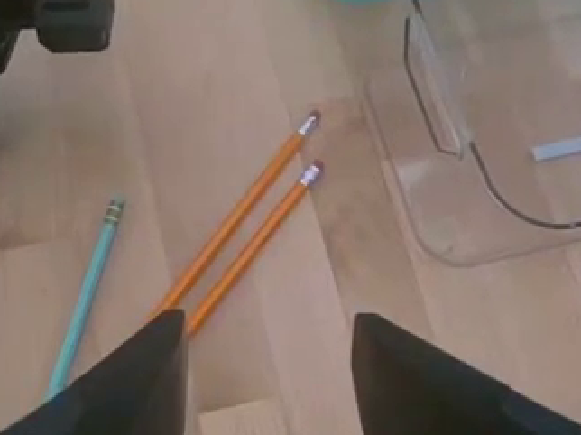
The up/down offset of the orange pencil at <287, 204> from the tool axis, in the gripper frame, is 4.0 cm down.
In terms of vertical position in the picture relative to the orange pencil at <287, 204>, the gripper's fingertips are further down.
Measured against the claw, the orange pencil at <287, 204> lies right.
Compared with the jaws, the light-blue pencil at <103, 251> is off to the left.
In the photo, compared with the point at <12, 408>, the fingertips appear higher.
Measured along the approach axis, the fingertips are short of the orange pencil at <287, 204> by 23.9 cm.
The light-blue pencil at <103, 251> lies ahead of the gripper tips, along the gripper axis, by 22.0 cm.
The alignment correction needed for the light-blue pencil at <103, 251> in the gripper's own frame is 7.8 cm to the left and 6.3 cm down.
